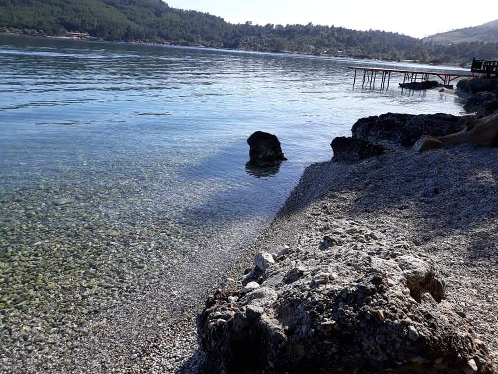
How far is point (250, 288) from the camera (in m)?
4.86
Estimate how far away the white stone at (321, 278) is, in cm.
388.7
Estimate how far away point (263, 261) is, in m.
5.55
